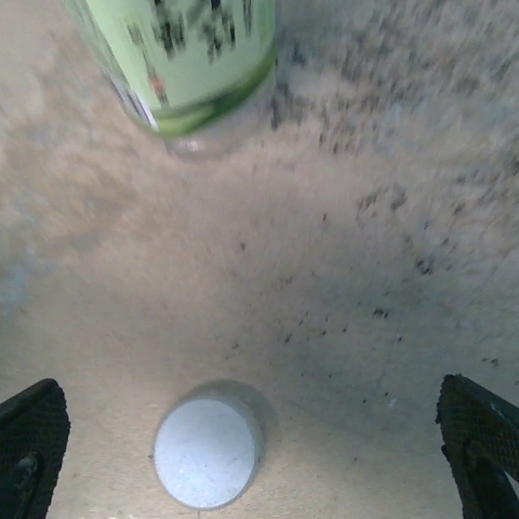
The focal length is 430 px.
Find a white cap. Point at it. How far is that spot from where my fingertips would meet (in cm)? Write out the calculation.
Where the fingertips would meet: pixel (252, 401), depth ≈ 9.6 cm
White cap: pixel (208, 452), depth ≈ 15.0 cm
Forward = object depth − fingertip depth = 15.0 − 9.6 = 5.4 cm
Right of the fingertips ≈ -1.5 cm
Down from the fingertips ≈ 3.7 cm
Straight-line distance = √(forward² + right² + down²) = √(5.4² + (-1.5)² + 3.7²) = 6.7 cm
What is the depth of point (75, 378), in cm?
17.1
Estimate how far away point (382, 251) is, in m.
0.173
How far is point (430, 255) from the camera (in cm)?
17.1
